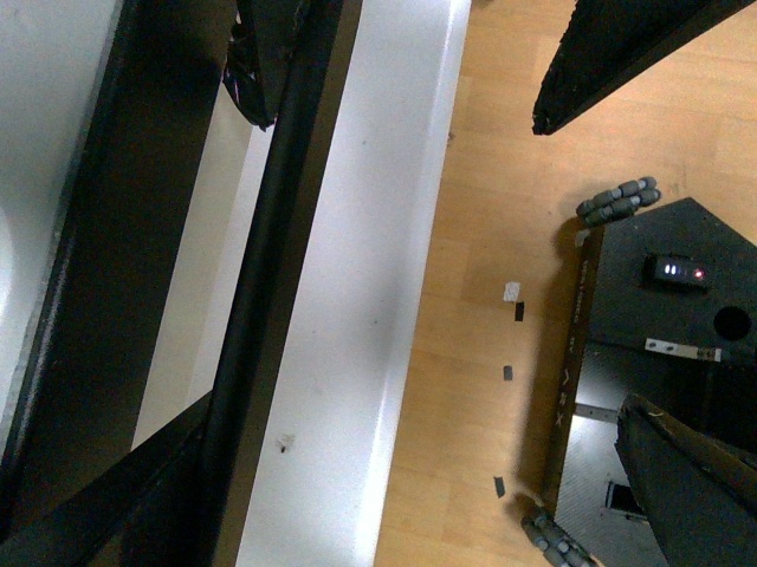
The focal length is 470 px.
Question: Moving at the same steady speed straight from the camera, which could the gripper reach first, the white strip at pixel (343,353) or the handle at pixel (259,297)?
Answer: The handle.

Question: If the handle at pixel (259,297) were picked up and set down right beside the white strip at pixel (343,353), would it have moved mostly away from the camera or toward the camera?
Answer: Away from the camera.

